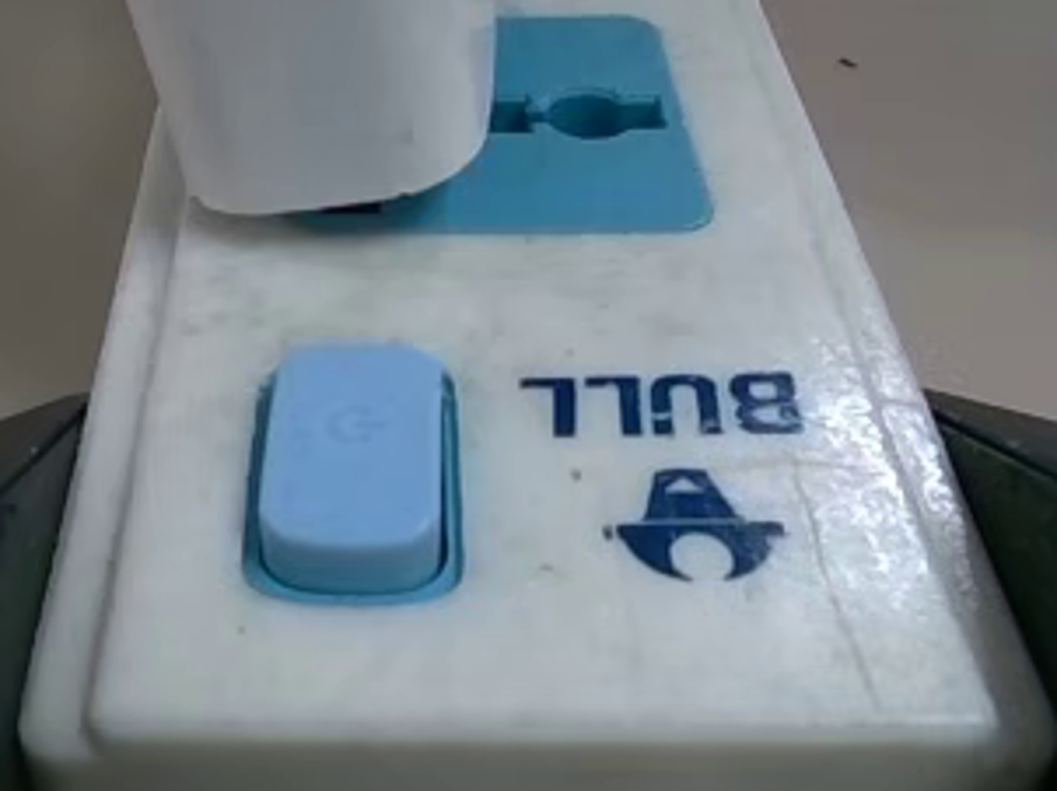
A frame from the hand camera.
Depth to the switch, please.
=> 8.1 centimeters
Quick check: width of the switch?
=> 1.1 centimeters
